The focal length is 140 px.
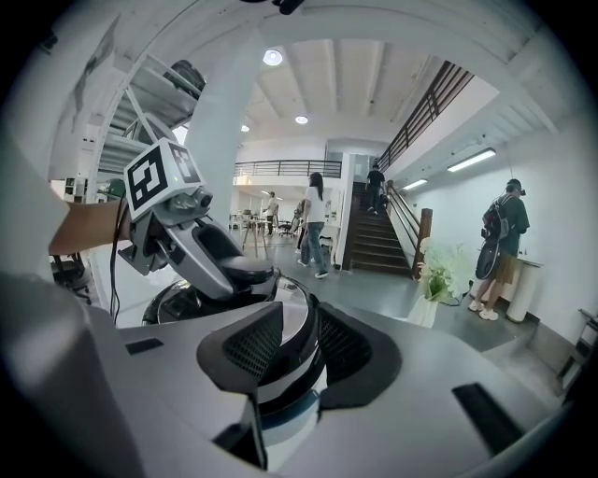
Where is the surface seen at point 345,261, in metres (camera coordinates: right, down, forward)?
(0.775, 0.504, 2.391)

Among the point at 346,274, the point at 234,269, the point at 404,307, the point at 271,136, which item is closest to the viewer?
the point at 234,269

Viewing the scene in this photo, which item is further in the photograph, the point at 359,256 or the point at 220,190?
the point at 359,256

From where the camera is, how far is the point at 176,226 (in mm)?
121

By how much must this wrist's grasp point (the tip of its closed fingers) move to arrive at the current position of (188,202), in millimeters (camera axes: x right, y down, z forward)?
(-126, -90, 32)

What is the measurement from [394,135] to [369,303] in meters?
7.418

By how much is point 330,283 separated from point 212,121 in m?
2.107

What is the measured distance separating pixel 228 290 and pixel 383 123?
8283mm

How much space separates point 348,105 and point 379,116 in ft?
5.273

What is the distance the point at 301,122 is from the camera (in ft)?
16.892

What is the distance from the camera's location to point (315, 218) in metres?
2.243

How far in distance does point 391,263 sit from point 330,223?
4.842 feet

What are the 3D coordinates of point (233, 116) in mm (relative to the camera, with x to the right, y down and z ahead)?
(-421, -728, 679)

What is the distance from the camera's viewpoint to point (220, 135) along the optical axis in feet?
2.128

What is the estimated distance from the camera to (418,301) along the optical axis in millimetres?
278

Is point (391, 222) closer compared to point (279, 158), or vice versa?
point (391, 222)

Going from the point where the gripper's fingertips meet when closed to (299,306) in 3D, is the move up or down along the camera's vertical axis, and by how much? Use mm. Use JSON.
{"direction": "down", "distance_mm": 47}

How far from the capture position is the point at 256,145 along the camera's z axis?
661.7cm

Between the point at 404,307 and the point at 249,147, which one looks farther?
the point at 249,147

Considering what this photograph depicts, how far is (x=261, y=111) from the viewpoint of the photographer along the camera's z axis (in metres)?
5.463

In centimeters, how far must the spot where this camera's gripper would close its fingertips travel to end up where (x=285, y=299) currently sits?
9.7

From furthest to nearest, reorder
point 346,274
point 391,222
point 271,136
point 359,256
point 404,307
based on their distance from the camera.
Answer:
point 271,136 → point 391,222 → point 359,256 → point 346,274 → point 404,307

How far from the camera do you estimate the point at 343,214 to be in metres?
2.357

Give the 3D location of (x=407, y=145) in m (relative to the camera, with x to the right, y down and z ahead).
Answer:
(2.748, -2.270, 2.773)

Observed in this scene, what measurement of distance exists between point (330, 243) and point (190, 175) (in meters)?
2.851

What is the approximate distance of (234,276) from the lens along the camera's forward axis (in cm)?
14.5

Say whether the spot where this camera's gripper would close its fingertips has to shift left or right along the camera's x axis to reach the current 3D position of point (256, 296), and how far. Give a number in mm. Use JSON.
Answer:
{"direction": "left", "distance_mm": 46}
